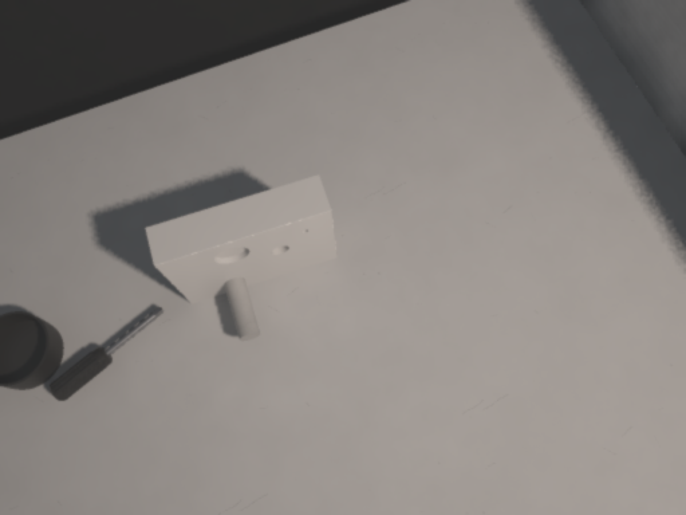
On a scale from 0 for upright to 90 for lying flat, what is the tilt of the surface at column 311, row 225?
~0°

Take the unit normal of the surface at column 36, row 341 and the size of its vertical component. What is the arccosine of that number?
~0°

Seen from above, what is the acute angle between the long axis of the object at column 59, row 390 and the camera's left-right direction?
~41°

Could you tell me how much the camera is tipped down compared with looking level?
~70°

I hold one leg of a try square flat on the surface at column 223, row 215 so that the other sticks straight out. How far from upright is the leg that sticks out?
~0°

